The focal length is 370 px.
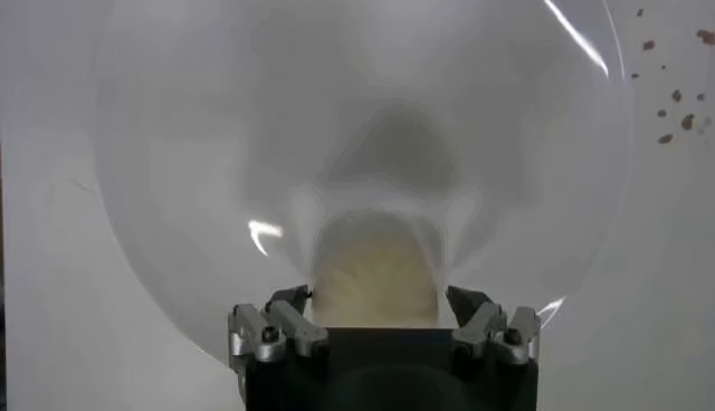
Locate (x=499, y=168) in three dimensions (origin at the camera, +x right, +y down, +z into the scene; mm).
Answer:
(91, -26, 242)

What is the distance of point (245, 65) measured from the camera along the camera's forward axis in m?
0.218

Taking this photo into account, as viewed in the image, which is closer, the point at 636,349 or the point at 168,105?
the point at 168,105

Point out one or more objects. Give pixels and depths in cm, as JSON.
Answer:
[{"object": "plate", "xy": [200, 168], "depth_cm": 22.1}]

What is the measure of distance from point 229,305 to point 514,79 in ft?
0.758

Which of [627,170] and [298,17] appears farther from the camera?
[627,170]

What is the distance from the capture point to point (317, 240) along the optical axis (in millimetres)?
244

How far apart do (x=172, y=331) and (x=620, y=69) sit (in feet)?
1.125

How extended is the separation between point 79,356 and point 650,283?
0.396 metres

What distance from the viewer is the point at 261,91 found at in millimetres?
222

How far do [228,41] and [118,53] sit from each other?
5.8cm

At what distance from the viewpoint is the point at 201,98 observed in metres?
0.216

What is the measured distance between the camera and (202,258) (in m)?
0.224

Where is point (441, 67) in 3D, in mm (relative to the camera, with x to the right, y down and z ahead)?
(51, -88, 230)

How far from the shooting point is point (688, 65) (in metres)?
0.241

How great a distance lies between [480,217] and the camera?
0.246m

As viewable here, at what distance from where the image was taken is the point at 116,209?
20.4cm

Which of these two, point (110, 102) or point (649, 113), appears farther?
point (649, 113)
